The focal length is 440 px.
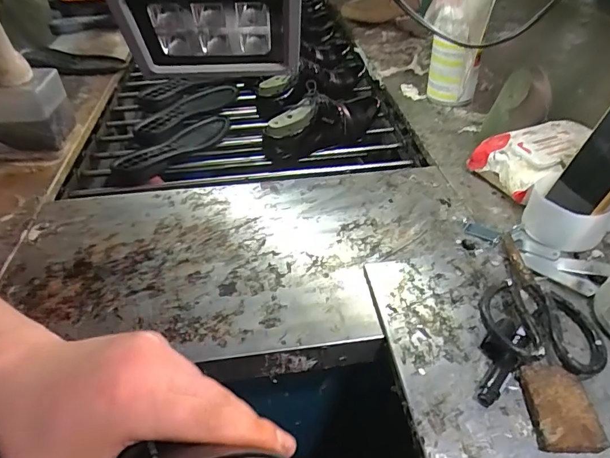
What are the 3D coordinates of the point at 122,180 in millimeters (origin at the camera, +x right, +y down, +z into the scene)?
(-321, -86, 783)

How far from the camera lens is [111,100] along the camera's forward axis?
1059 mm

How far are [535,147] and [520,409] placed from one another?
39.0 cm

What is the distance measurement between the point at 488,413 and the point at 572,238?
0.24 meters

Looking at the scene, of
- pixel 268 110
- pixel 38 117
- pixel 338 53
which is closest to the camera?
pixel 38 117

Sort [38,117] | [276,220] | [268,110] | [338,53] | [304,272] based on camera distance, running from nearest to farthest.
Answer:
[304,272], [276,220], [38,117], [268,110], [338,53]

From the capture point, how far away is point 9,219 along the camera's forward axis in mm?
620

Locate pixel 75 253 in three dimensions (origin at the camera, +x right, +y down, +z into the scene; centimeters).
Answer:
(-28.4, 3.1, 55.3)

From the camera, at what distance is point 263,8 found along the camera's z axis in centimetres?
27.9

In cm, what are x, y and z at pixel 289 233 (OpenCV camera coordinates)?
(-2.0, 0.6, 57.0)

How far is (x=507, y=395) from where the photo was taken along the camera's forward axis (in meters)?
0.38

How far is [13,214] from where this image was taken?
630 millimetres

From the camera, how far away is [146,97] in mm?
1020

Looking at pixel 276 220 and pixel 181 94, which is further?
pixel 181 94

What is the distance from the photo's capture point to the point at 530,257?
517 millimetres

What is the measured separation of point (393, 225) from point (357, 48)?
2.562ft

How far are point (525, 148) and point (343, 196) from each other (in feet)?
0.86

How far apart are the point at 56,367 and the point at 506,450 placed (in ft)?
1.07

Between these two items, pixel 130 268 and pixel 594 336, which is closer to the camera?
pixel 594 336

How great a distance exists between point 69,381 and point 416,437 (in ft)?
0.88

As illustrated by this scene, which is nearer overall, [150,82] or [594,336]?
[594,336]

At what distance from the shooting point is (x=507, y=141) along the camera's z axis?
2.083 ft

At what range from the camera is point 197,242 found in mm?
557
